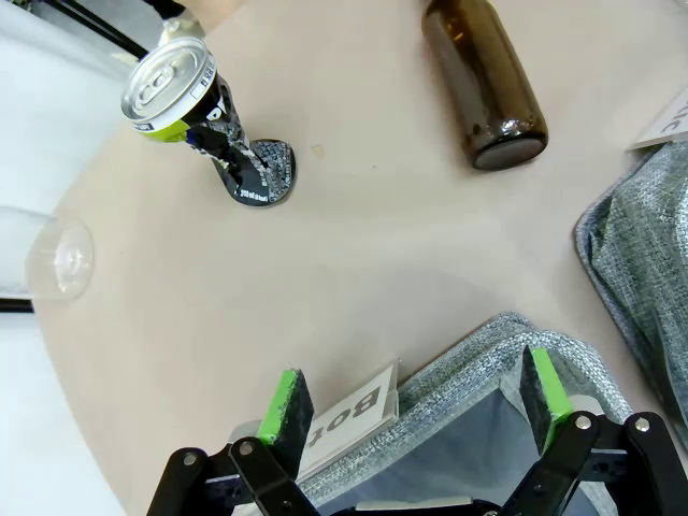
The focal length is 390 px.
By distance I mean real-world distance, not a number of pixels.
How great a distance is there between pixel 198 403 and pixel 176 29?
178.3 cm

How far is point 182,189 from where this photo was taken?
0.307 meters

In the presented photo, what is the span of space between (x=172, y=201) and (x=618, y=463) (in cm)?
33.8

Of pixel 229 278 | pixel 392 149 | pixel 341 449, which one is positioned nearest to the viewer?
pixel 341 449

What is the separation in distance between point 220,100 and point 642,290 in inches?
9.15

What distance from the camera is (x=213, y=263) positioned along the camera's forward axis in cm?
29.1

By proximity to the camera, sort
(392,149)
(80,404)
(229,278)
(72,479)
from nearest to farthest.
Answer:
(392,149) → (229,278) → (80,404) → (72,479)

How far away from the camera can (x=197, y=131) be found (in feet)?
0.597

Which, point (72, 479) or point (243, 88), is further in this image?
point (72, 479)

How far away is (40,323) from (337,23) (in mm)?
451

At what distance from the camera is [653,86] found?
207 mm

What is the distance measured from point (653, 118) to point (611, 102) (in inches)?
1.46

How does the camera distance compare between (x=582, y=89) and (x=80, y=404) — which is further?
(x=80, y=404)

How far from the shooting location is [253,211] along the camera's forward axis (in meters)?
0.285

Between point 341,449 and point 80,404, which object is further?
point 80,404

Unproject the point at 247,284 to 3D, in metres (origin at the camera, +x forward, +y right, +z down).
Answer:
(0.280, -0.071, 0.015)

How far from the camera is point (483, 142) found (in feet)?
0.665

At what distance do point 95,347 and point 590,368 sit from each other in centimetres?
39.8

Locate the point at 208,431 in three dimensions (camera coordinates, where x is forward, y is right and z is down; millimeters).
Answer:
(279, -109, 134)

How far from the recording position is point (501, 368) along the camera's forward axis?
0.512 ft

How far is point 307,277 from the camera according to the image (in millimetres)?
268

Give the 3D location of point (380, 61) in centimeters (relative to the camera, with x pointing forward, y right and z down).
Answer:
(26.9, 2.7, -15.4)

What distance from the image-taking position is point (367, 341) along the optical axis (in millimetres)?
252
